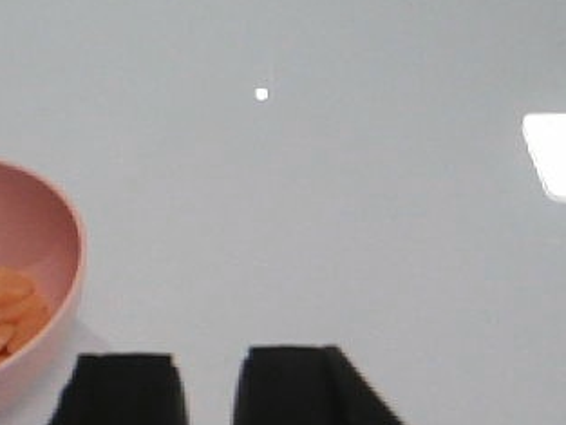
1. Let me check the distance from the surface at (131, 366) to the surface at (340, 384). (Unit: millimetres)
About 28 mm, straight-line.
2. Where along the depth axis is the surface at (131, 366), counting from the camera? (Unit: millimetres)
The surface at (131, 366) sits about 115 mm away.
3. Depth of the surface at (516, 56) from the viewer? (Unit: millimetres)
Somewhere near 564 mm.
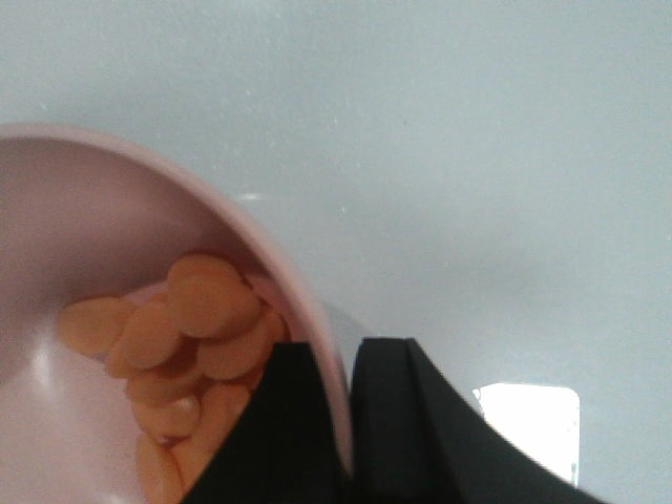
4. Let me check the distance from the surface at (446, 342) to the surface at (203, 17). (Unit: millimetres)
About 138 mm, straight-line.
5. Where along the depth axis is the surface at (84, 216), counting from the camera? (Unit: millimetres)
The surface at (84, 216) sits about 133 mm away.
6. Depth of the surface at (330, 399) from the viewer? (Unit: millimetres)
Somewhere near 90 mm.
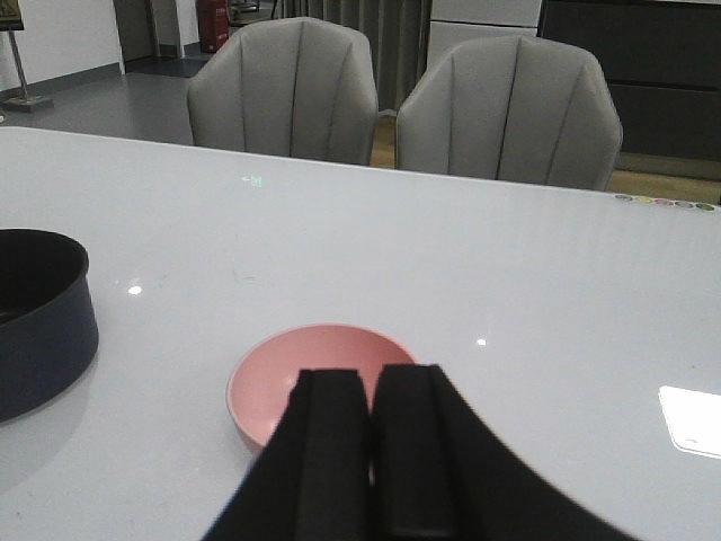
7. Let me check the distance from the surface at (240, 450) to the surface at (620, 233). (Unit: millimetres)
About 558 mm, straight-line.
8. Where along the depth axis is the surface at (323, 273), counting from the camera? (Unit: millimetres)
The surface at (323, 273) sits about 619 mm away.
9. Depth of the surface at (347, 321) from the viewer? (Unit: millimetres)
Somewhere near 539 mm.
